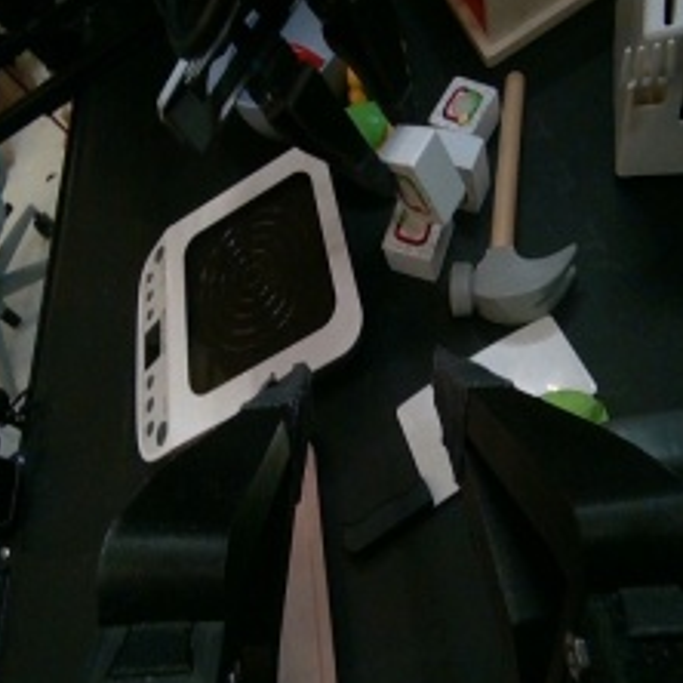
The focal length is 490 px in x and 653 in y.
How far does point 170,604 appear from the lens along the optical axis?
65mm

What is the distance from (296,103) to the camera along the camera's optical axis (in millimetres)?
225

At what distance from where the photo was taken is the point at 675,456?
0.21 meters

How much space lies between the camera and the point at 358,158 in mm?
251

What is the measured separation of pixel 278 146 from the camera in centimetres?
43.5

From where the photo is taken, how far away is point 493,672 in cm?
23.6

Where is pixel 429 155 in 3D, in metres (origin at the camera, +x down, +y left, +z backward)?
(-0.076, -0.048, -0.260)

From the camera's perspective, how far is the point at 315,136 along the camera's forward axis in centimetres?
23.7

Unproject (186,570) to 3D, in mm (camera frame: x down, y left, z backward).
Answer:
(23, 21, -65)

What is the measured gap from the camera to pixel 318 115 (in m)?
0.23

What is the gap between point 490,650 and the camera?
0.787 ft
